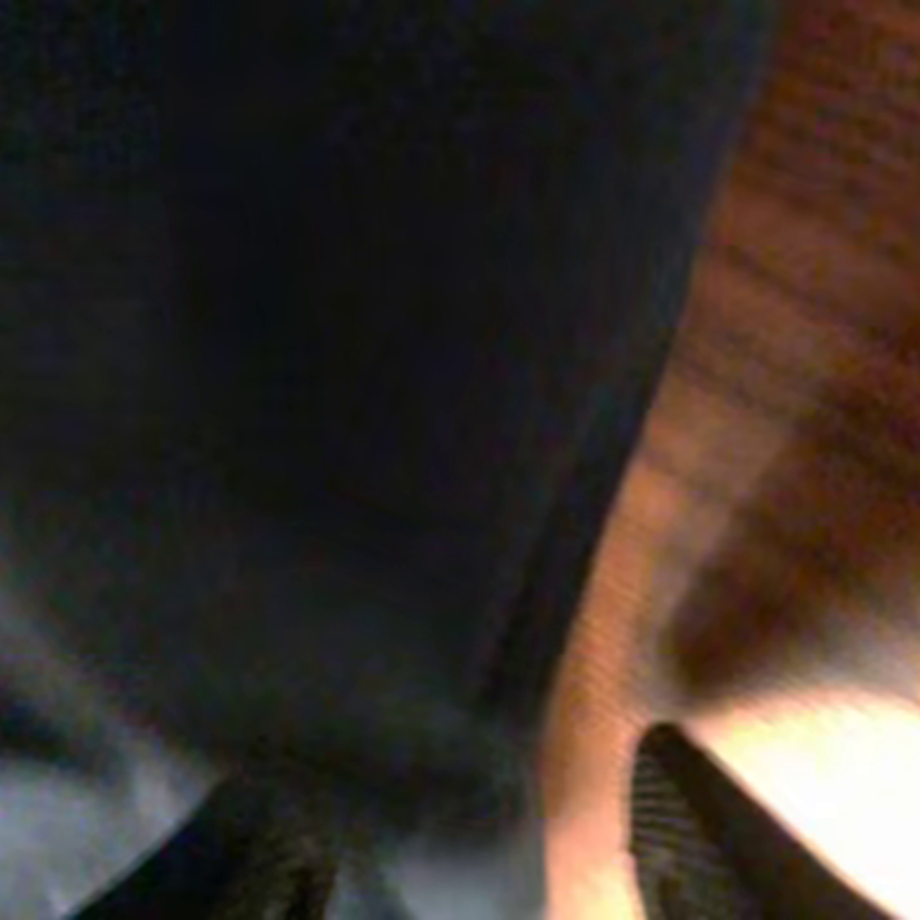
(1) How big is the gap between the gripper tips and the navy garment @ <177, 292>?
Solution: 6.0cm
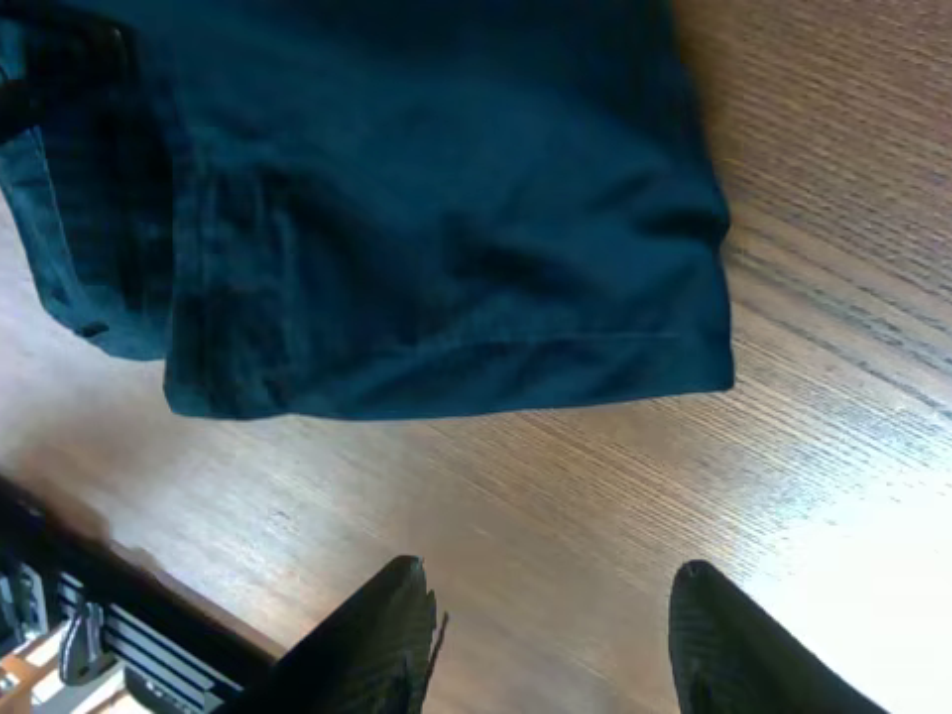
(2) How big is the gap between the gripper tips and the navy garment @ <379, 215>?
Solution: 16.7cm
